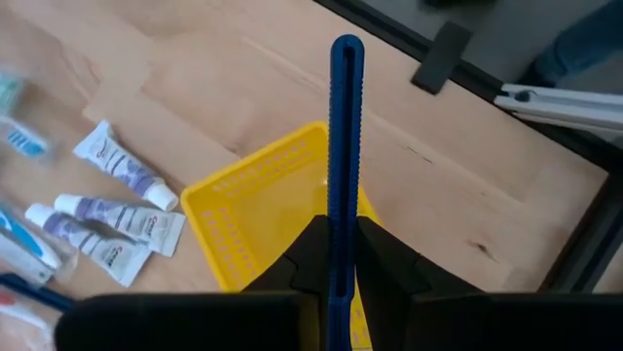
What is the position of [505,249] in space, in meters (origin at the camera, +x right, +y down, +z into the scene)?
(0.156, 0.058, 0.255)

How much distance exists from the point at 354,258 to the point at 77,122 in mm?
303

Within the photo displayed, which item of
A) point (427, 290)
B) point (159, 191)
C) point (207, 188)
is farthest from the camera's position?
point (159, 191)

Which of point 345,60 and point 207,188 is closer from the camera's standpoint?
point 345,60

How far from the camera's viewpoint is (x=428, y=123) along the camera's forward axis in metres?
0.27

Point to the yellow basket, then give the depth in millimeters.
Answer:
(263,209), 266 millimeters

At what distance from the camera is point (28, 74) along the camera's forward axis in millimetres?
288

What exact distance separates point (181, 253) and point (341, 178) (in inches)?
8.63

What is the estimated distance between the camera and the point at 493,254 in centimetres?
25.6

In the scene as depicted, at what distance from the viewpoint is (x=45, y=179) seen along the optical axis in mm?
280

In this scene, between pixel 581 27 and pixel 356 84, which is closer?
pixel 356 84

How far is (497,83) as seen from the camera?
0.26m

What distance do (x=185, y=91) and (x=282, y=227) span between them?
148 millimetres

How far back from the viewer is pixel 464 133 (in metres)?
0.26

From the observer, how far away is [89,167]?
0.28 meters

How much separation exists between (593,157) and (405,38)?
0.18 m

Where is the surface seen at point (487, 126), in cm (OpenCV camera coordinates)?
(14.5, -4.4, 26.2)

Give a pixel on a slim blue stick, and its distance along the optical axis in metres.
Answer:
(346,146), 0.099 metres

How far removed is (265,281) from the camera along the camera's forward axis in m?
0.07
